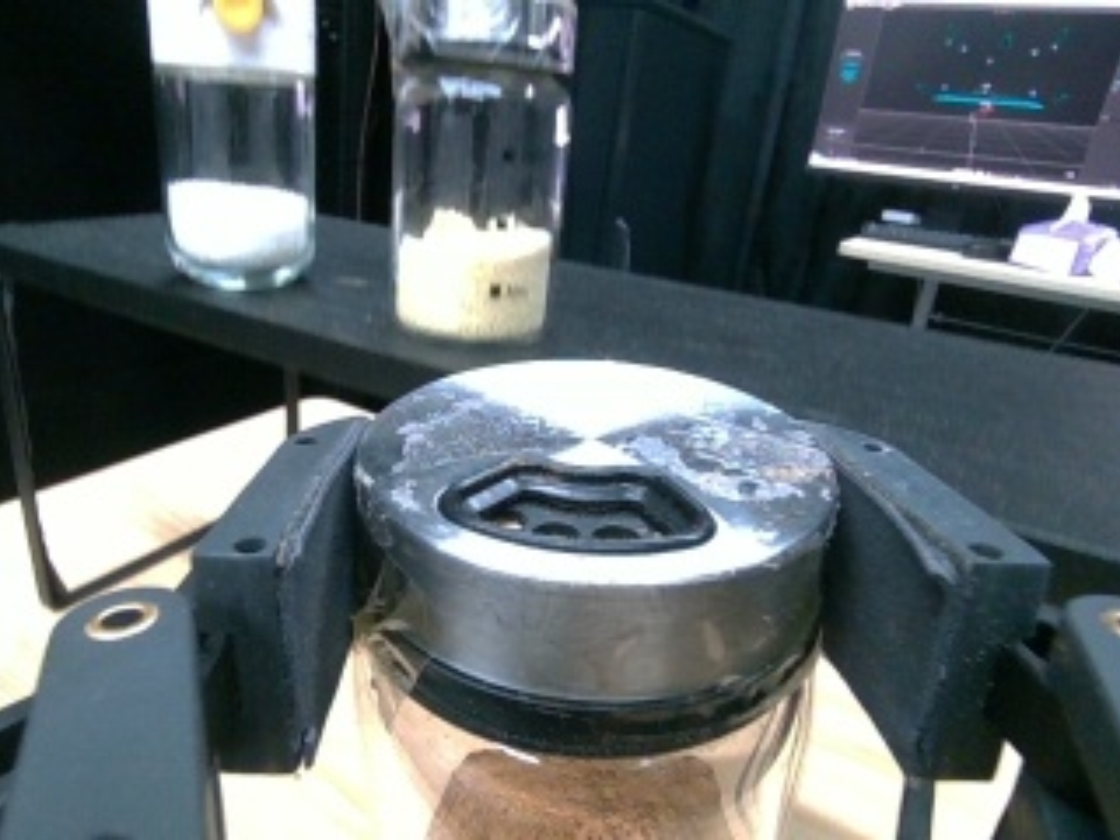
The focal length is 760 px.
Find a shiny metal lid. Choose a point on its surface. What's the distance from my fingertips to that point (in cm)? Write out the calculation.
Where the fingertips would meet: at (573, 464), depth ~ 11.2 cm
Shiny metal lid: at (600, 498), depth ~ 8.1 cm
Ahead = object depth - fingertip depth = 8.1 - 11.2 = -3.1 cm
Right of the fingertips ~ 0.0 cm
Down from the fingertips ~ 0.2 cm
Total distance = sqrt(ahead**2 + right**2 + down**2) = sqrt((-3.1)**2 + 0.0**2 + 0.2**2) = 3.1 cm
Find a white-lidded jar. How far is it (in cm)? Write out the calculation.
Position in the image: (229, 43)
Edges: (159, 145), (313, 145)
Apparent size = 313 - 159 = 154 px
Real size ~ 5.7 cm
Distance from the camera = focal length * real size / apparent size = 760 * 5.7 / 154 = 28.1 cm
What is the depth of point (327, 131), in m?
1.471
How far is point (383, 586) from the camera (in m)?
0.078
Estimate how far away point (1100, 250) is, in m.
1.240
